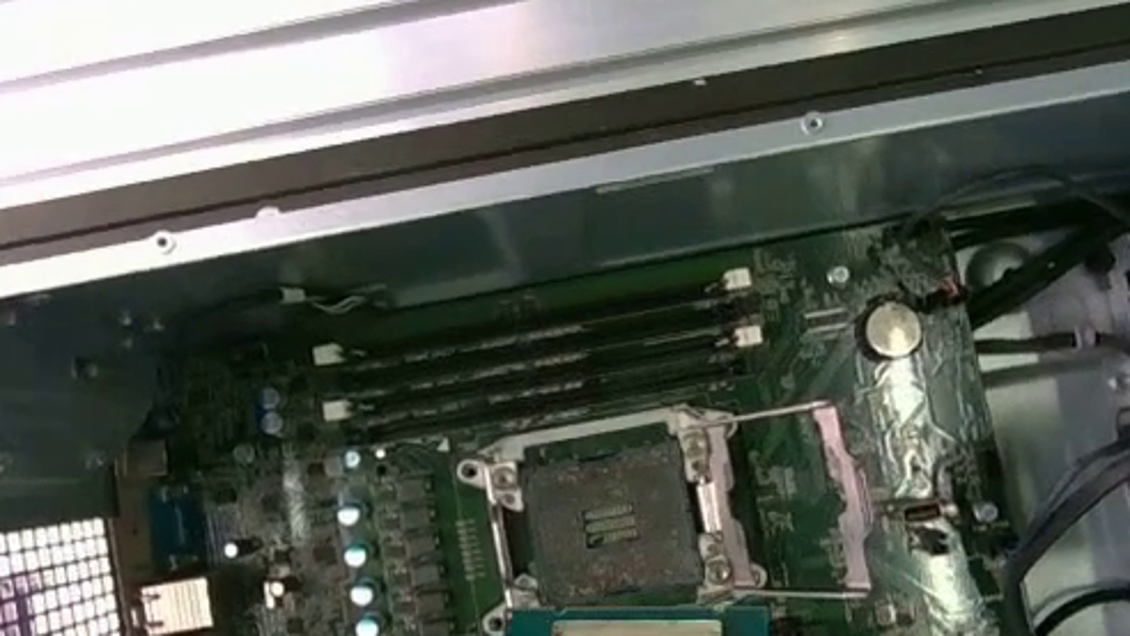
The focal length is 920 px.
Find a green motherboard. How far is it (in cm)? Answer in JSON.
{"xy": [752, 423], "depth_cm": 33.2}
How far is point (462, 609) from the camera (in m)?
0.329
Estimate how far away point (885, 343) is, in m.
0.329
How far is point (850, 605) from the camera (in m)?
0.327
